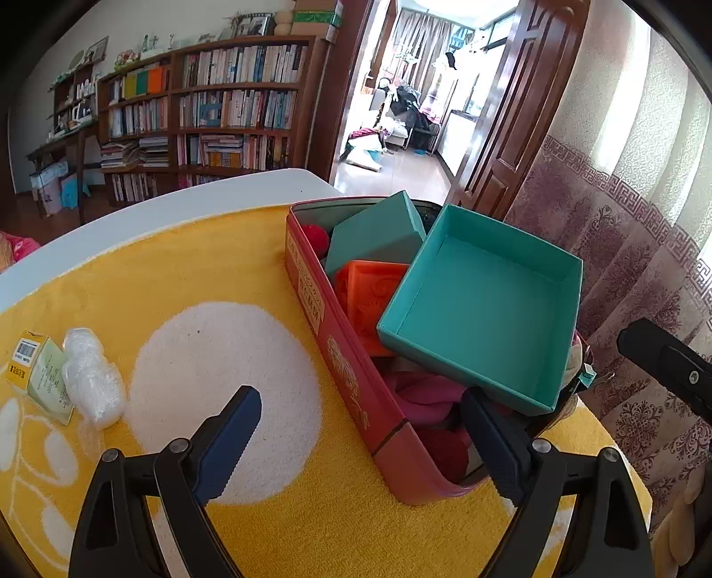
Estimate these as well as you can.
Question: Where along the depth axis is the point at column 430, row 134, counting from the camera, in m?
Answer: 3.543 m

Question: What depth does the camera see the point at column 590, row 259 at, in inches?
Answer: 15.9 in

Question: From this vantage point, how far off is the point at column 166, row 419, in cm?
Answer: 13.2 cm

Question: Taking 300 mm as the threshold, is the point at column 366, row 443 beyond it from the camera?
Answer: no

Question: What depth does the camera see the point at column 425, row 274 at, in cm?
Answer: 14.7 cm

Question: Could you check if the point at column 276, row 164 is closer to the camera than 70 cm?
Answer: no

